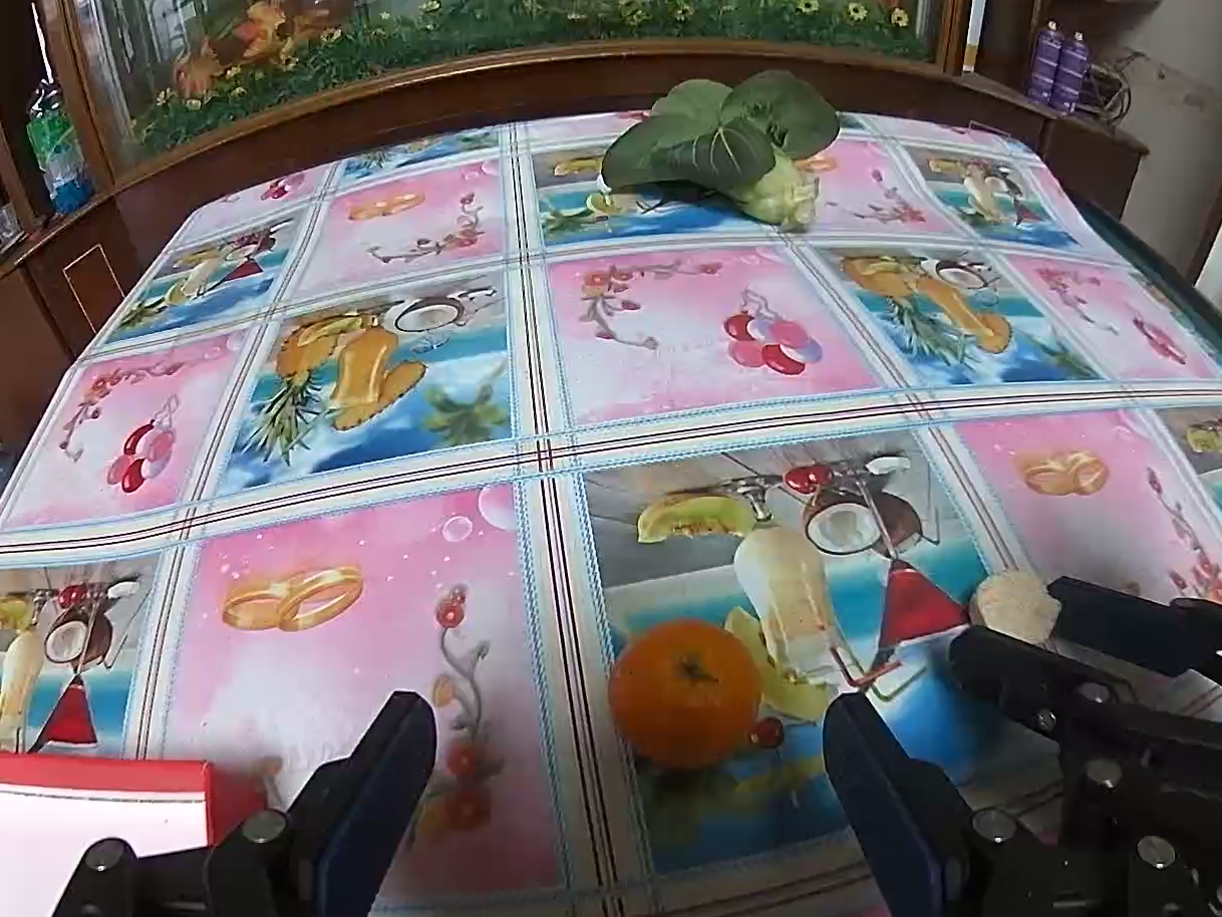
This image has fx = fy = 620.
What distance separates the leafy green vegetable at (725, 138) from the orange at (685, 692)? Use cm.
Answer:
They're about 30.2 cm apart.
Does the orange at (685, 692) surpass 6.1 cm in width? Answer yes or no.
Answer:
No
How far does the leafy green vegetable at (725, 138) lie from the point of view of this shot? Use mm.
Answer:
The camera is 289 mm from the leafy green vegetable at (725, 138).
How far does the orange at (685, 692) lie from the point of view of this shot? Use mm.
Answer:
It's 128 mm away.
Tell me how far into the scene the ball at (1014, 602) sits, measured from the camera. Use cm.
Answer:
Its depth is about 15.3 cm.
